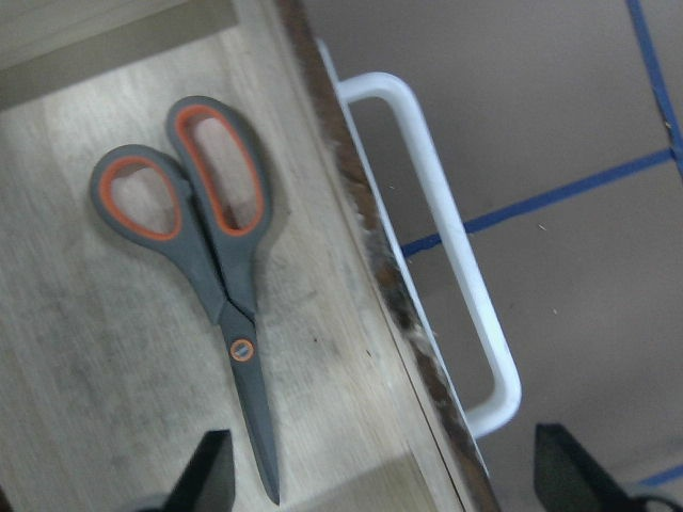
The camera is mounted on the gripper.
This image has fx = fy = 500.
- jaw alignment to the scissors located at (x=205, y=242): 8cm to the left; 6cm up.
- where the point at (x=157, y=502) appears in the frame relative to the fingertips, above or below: Below.
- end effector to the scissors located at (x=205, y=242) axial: 8cm.
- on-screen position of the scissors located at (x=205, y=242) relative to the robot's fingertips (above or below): Above.
